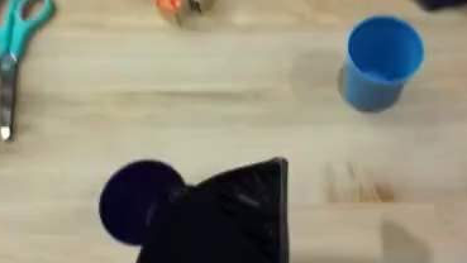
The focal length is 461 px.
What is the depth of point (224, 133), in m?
0.524
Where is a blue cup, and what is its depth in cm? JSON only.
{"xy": [384, 61], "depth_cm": 52.6}
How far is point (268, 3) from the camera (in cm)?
58.7
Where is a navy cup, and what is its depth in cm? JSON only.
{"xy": [134, 200], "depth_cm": 43.6}
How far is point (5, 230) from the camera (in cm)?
48.6
